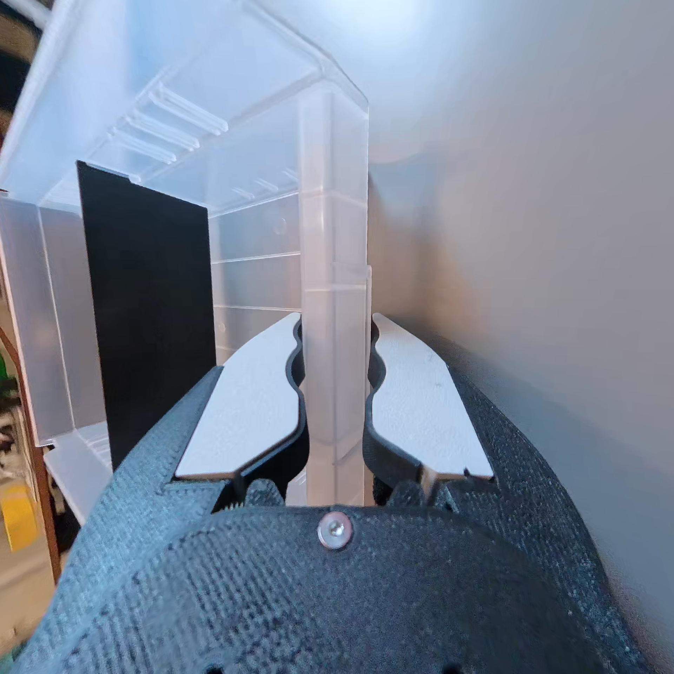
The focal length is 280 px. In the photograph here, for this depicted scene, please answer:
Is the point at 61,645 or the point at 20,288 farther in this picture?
the point at 20,288

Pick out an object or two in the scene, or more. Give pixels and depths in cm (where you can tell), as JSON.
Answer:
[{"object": "black divider panel", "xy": [146, 310], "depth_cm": 17.0}, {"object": "clear plastic bin", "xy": [218, 109]}, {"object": "plain grey wall", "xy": [529, 182], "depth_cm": 10.4}]

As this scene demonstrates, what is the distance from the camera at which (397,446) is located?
0.069 metres

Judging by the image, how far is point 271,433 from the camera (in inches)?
2.81

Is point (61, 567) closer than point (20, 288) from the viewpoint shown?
No

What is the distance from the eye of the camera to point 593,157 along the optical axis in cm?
9.3

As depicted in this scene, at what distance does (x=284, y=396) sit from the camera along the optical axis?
0.269 feet

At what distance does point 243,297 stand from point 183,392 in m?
0.080

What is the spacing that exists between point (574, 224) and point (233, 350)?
0.199 meters

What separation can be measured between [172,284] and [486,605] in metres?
0.204

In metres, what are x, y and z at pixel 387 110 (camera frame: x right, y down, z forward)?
(0.023, -0.105, 0.131)

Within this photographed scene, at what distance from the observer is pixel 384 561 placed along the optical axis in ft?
0.151

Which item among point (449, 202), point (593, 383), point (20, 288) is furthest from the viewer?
point (20, 288)

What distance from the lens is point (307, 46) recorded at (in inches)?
2.99

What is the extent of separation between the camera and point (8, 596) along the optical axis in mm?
3315

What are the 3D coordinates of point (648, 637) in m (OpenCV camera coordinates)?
(0.110, 0.106, 0.100)

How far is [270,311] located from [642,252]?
167 millimetres

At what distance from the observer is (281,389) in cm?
8.4
